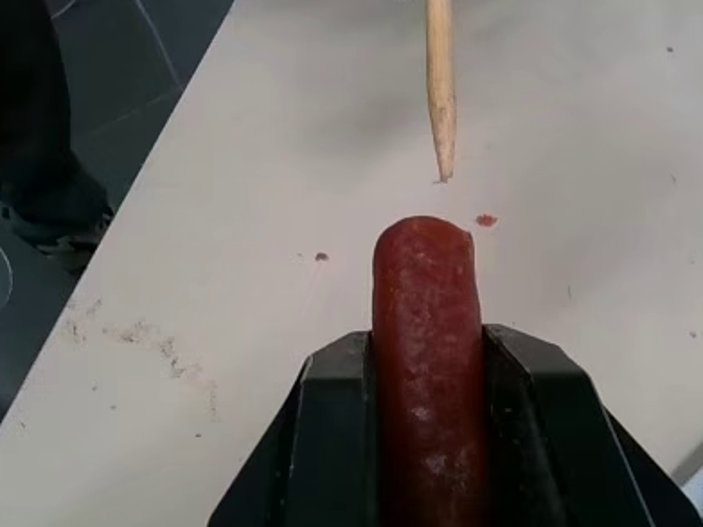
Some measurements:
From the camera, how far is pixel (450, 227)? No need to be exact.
4 in.
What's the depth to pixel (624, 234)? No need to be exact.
8 in.
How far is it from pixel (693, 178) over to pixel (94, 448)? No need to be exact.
8 in.
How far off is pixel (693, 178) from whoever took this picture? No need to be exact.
9 in.
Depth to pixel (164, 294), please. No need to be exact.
8 in.
